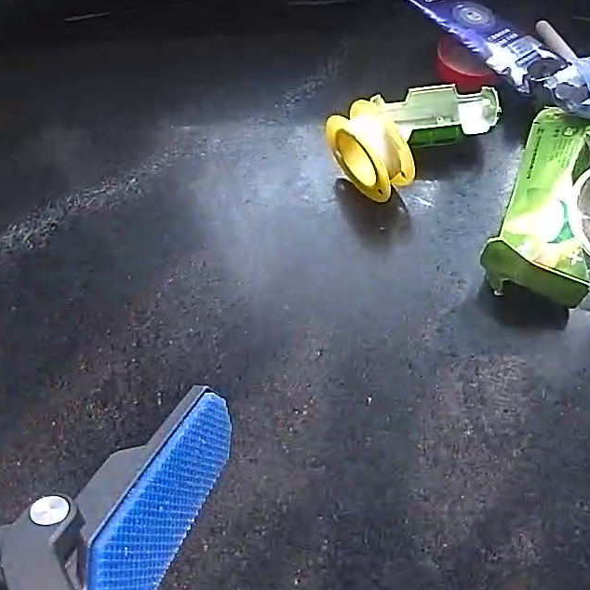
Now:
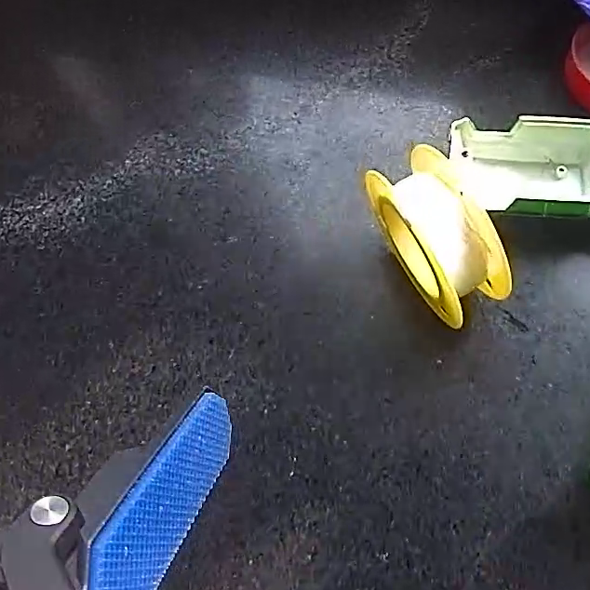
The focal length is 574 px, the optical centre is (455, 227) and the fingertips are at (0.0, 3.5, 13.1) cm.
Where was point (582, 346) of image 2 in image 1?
[467, 210]
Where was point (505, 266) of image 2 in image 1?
[411, 164]
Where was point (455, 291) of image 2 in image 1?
[386, 175]
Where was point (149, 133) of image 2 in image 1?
[154, 146]
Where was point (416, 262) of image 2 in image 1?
[360, 166]
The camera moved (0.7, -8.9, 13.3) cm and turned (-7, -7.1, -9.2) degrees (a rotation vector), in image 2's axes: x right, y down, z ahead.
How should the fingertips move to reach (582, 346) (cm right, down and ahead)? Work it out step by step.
Match in image 1: (467, 210)
Lens distortion: small
Without the rotation = (467, 210) rotated by (7, 7.1, 9.2) degrees = (547, 147)
Parallax in y = 147 - 346 = -199 px
Pixels from centre = 147 - 227 = -80 px
Depth = (focal length * move down - pixels from centre * move ahead) / parallax = (574 * (-8.9) - (-80) * 13.3) / (-199) = (-5108.6 - (-1064)) / (-199) = -4044.6 / (-199) = 20.3 cm
Right of the camera ~ 4.7 cm
Down from the camera ~ 4.4 cm
From the fingertips = (right, down, depth) - fingertips = (4.7, 4.4, 20.3) - (0.0, 3.5, 13.1) = (4.7, 0.9, 7.2) cm
Would closing now pinch that exact spot? no
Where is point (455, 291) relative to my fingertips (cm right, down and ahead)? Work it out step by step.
Match in image 1: (386, 175)
Lens distortion: small
Without the rotation = (386, 175) rotated by (7, 7.1, 9.2) degrees = (472, 99)
Parallax in y = 99 - 291 = -192 px
Pixels from centre = 99 - 227 = -128 px
Depth = (focal length * move down - pixels from centre * move ahead) / parallax = (574 * (-8.9) - (-128) * 13.3) / (-192) = (-5108.6 - (-1702.4)) / (-192) = -3406.2 / (-192) = 17.7 cm
Right of the camera = (x - centre x) * depth / focal length = (455 - 455) * 17.7 / 574 = 0.0 cm
Down from the camera = (y - centre y) * depth / focal length = (291 - 227) * 17.7 / 574 = 2.0 cm
From the fingertips = (right, down, depth) - fingertips = (0.0, 2.0, 17.7) - (0.0, 3.5, 13.1) = (0.0, -1.5, 4.6) cm
Would closing now pinch that exact spot? no
